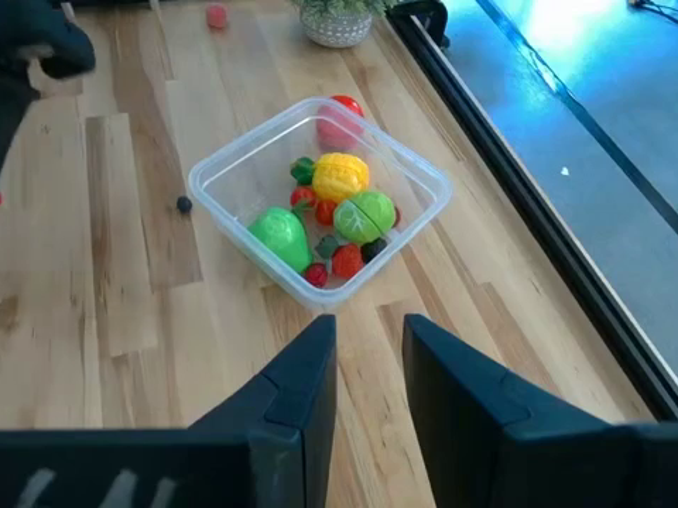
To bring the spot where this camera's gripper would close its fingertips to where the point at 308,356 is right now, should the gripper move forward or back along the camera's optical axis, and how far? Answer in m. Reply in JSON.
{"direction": "back", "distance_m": 0.028}

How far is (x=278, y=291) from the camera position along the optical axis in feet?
1.304

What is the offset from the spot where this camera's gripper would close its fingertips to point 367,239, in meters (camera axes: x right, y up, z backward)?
(0.017, 0.032, -0.286)

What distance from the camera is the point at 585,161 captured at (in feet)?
6.589

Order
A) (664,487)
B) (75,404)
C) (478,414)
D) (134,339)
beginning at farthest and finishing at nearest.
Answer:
(134,339)
(75,404)
(478,414)
(664,487)

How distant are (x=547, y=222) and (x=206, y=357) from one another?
352 mm

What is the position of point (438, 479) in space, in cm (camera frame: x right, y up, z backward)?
(1.8, -4.0, -8.1)

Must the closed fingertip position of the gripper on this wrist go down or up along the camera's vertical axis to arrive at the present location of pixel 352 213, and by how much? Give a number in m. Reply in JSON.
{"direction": "up", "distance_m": 0.054}

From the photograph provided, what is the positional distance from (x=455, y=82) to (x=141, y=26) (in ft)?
1.359

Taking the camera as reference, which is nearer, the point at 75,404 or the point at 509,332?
the point at 75,404

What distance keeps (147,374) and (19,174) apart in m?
0.253

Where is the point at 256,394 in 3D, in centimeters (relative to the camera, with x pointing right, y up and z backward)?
(-1.2, -2.1, -6.7)

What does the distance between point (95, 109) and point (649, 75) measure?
112.67 inches

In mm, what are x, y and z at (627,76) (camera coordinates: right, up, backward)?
(1518, 933, -2433)

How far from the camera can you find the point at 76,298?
1.214 ft

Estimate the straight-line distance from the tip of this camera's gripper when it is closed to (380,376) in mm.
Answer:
274

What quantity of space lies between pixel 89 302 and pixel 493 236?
38.0cm

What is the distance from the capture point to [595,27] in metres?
2.690

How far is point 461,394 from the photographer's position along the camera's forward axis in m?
0.069

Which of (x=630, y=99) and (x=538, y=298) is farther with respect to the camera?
(x=630, y=99)

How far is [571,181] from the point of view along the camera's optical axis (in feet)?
6.324

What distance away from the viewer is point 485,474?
0.203 feet

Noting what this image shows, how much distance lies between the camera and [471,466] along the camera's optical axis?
67 millimetres

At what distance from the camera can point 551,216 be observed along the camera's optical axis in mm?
467

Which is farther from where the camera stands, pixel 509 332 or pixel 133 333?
pixel 509 332

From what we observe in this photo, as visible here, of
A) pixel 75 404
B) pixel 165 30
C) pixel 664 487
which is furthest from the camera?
pixel 165 30

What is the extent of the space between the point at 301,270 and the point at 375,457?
0.505ft
